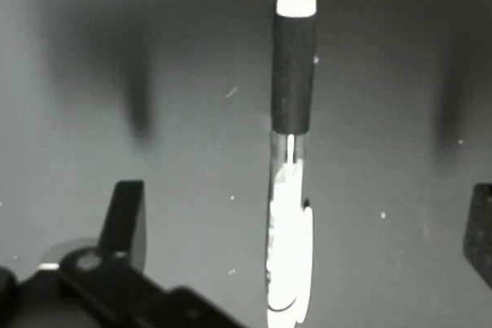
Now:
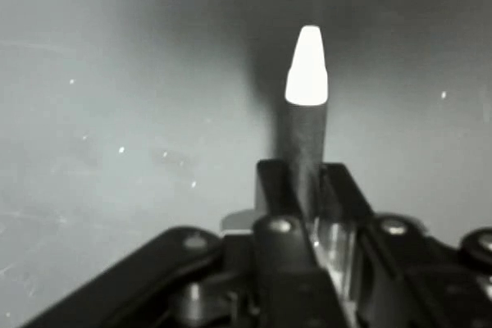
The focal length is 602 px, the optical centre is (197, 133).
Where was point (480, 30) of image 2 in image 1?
[418, 154]
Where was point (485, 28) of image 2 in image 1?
[423, 152]
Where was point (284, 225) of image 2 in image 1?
on the gripper
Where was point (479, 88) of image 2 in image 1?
[418, 208]
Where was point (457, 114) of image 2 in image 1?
[397, 232]
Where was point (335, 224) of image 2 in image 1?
on the gripper
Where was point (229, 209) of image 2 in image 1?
hidden
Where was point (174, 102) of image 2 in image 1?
hidden
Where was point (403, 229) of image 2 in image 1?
on the gripper
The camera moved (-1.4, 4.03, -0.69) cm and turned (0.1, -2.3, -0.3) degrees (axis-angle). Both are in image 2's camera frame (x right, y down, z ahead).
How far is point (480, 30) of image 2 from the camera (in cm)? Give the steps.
In image 1: (418, 154)
Lens distortion: small
With the camera's turn undone = (418, 154) rotated by (-0.1, 2.3, 0.3) degrees = (446, 157)
Disparity in y = 157 - 30 = 127 px
Pixels from centre = 157 - 133 = 24 px
Depth = (focal length · move down - pixels from centre · move ahead) / disparity = (602 · 4.03 - 24 · (-0.69)) / 127 = (2426.06 - (-16.56)) / 127 = 2442.62 / 127 = 19.2 cm
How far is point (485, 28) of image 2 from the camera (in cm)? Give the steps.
In image 1: (423, 152)
Lens distortion: small
With the camera's turn undone = (423, 152) rotated by (-0.1, 2.3, 0.3) degrees = (451, 155)
Disparity in y = 155 - 28 = 127 px
Pixels from centre = 155 - 133 = 22 px
Depth = (focal length · move down - pixels from centre · move ahead) / disparity = (602 · 4.03 - 22 · (-0.69)) / 127 = (2426.06 - (-15.18)) / 127 = 2441.24 / 127 = 19.2 cm
